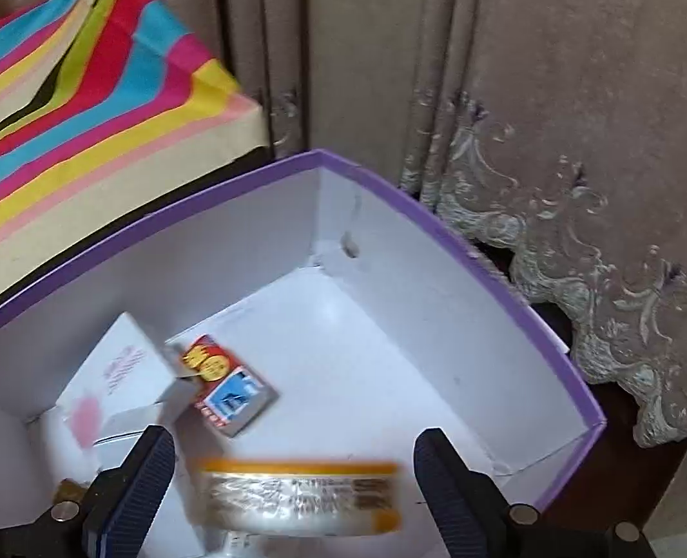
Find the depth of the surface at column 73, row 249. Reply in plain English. 21.0 cm.
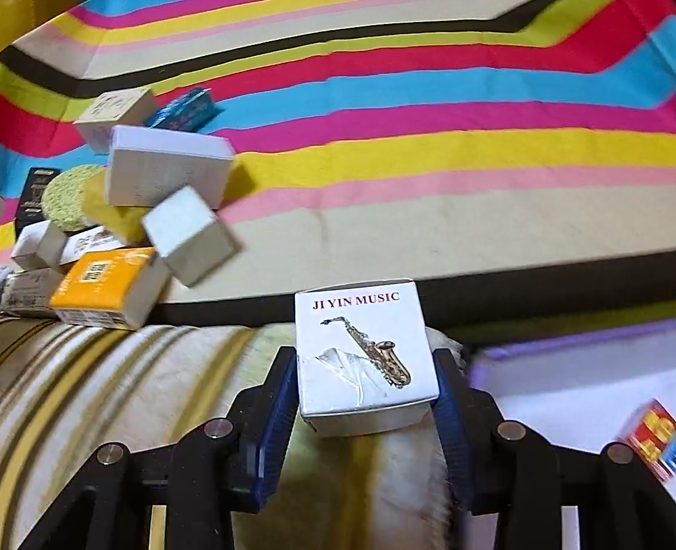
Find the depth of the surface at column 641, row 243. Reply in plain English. 18.8 cm.
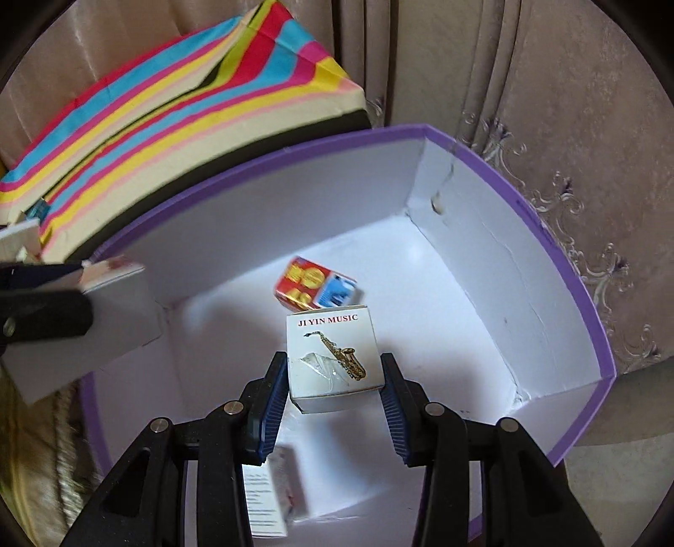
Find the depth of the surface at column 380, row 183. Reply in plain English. 22.5 cm.
